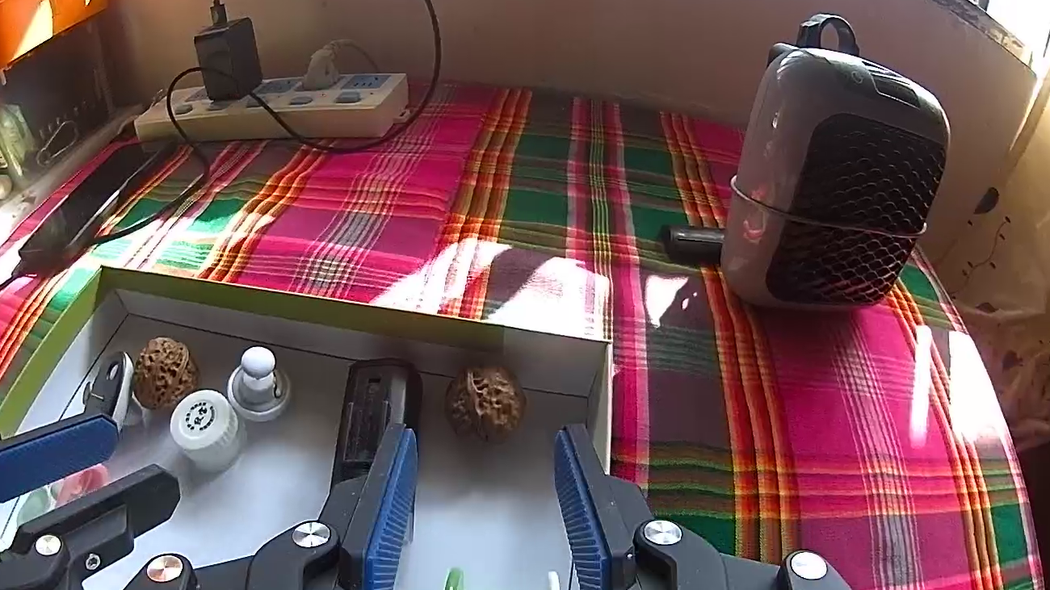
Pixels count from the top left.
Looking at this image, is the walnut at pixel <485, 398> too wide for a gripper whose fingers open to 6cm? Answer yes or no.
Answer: No.
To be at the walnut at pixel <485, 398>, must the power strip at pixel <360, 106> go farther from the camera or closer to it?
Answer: Closer.
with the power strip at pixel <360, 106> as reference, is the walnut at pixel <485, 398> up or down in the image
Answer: Down.
